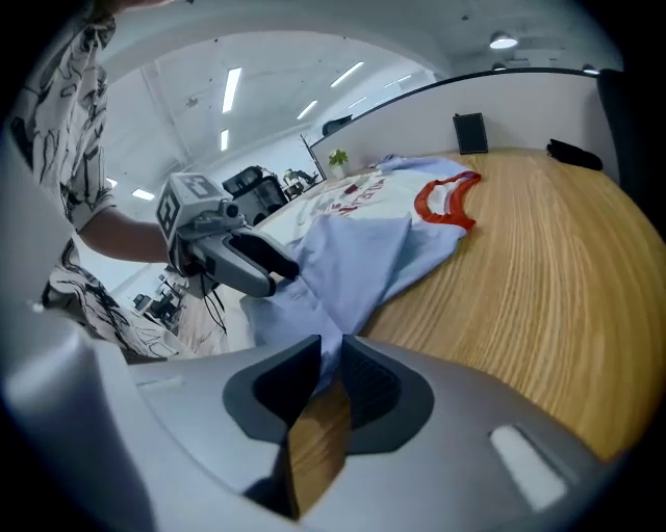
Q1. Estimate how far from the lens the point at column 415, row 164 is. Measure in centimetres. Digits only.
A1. 37.7

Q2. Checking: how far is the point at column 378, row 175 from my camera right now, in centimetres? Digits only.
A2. 44.7

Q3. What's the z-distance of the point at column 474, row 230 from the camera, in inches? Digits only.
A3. 5.3

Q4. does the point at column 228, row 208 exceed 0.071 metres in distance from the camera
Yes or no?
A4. yes

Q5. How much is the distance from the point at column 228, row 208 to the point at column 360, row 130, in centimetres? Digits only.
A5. 75.0

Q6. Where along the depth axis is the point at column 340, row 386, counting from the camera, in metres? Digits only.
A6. 0.097

